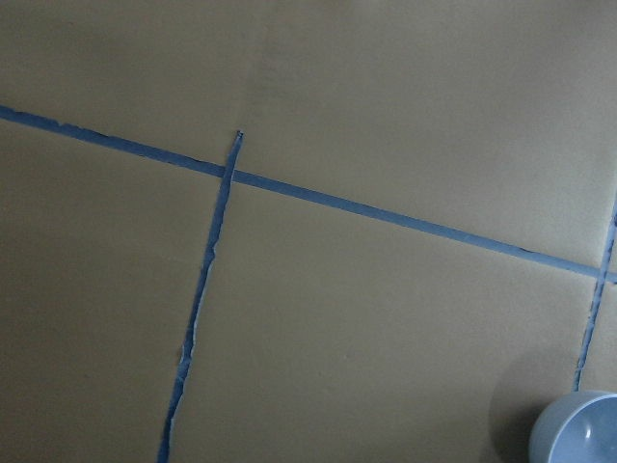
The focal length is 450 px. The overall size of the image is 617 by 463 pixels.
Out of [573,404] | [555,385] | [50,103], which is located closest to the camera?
[50,103]

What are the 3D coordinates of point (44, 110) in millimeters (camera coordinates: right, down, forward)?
(-205, -96, 348)

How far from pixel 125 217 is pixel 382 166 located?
0.227m

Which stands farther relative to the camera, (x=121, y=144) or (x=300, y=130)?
(x=300, y=130)

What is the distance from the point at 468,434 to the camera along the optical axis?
44.4 centimetres

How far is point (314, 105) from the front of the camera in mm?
396

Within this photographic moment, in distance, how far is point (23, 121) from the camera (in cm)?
34.5

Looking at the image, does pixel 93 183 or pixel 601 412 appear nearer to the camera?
pixel 93 183

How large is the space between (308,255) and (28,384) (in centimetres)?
24.7

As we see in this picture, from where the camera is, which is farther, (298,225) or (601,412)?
(601,412)

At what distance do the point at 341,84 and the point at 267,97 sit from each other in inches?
2.69

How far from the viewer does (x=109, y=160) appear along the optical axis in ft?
1.180

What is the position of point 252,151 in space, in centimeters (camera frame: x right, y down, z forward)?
(-4.9, -7.1, 38.5)

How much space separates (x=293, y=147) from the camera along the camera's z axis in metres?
0.393

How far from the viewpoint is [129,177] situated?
36.4cm

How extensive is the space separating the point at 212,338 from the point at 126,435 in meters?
0.105

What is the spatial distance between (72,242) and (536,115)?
1.452ft

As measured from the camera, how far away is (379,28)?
406 mm

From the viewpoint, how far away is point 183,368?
0.379m

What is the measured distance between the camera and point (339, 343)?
16.14 inches

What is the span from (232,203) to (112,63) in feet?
0.477

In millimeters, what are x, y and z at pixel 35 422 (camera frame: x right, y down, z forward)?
(-218, 150, 355)

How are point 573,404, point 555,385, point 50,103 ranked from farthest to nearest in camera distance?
point 555,385, point 573,404, point 50,103
